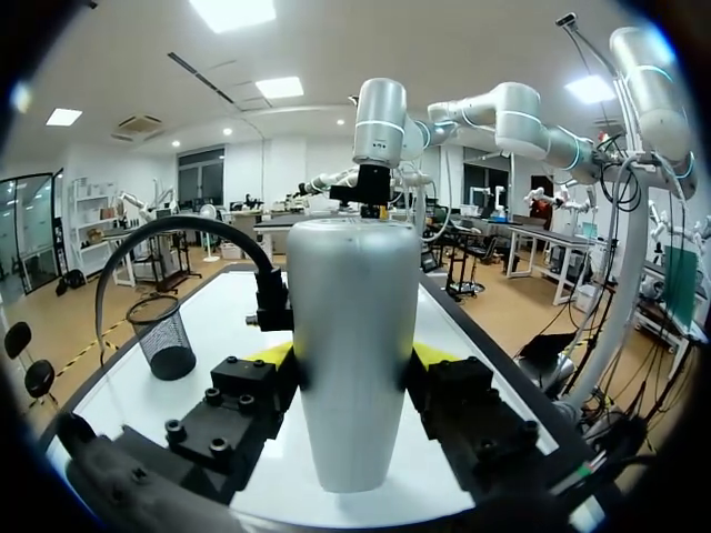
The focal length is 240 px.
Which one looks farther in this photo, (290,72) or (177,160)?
(177,160)

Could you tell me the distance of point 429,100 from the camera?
2.93 metres

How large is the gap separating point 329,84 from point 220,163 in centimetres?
369.4

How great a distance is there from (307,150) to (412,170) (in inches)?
139.34

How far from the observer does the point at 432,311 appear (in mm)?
469

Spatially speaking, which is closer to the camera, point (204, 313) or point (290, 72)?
point (204, 313)

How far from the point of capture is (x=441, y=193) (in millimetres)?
5171

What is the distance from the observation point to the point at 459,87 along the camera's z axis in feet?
7.57

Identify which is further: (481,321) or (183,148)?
(183,148)

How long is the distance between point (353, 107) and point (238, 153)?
3.12 meters

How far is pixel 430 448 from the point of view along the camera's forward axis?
0.17 metres

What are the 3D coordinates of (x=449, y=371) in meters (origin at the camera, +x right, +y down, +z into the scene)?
(0.035, 0.042, 0.075)

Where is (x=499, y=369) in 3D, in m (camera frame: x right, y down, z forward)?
(0.212, 0.161, 0.271)

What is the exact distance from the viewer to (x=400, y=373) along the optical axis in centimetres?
9.0

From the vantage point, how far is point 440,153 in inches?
194.88

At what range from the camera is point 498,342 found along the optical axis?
1.50m

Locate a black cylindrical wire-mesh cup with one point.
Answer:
(160, 334)

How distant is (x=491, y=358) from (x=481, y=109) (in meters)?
0.60
